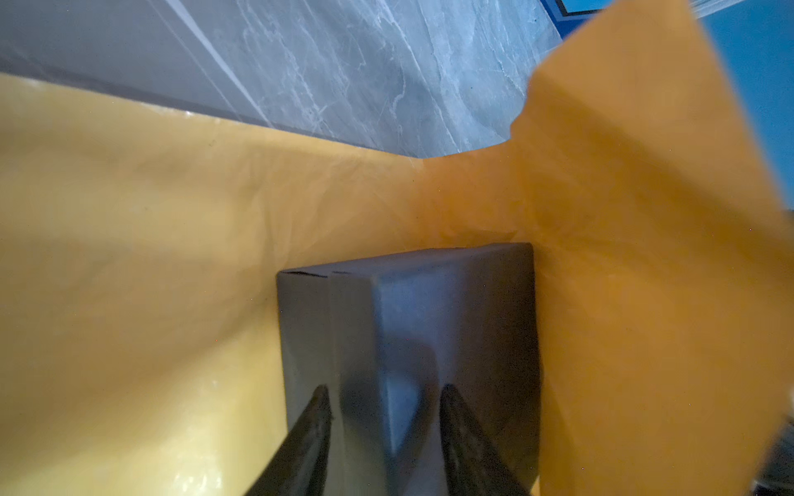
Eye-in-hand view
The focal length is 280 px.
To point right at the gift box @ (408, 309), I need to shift 0.3 in right and 1.1 in up.
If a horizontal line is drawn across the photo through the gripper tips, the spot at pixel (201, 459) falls below it.
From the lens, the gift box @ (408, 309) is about 3.6 in away.
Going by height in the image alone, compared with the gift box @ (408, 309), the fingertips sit lower.
